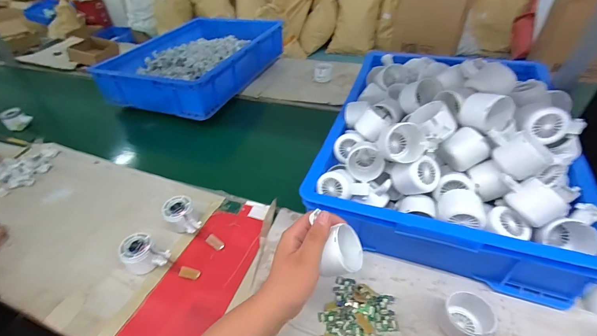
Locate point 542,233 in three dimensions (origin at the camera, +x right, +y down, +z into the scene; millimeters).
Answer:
(330, 90, 435)

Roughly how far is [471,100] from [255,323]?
439 mm

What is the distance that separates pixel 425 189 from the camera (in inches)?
18.82

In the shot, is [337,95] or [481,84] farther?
[337,95]

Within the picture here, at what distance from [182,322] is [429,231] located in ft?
1.318

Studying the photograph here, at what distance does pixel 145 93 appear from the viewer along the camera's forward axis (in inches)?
35.00

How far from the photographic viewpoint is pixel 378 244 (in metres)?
0.529

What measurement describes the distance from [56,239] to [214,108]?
1.702 ft

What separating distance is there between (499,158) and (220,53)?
0.901 meters

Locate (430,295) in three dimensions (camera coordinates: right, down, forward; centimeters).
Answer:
(20.3, 19.8, 48.2)

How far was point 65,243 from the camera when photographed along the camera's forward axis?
23.46 inches

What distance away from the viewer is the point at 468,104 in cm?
48.8

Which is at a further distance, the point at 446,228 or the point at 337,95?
the point at 337,95

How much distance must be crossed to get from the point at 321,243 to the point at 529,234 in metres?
0.306

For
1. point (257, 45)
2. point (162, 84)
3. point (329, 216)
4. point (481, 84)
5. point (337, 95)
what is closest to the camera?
point (329, 216)

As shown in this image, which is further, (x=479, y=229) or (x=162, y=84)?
(x=162, y=84)

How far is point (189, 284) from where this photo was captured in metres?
0.500

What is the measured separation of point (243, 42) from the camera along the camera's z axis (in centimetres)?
109.2

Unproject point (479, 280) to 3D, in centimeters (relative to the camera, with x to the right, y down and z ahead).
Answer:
(28.2, 17.7, 49.2)

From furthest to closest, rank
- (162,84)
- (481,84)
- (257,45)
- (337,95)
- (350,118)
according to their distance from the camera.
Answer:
(257,45)
(337,95)
(162,84)
(350,118)
(481,84)

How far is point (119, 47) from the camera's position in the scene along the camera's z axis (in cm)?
141.5

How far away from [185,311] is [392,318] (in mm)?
318

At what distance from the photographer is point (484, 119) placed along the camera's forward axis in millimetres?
470
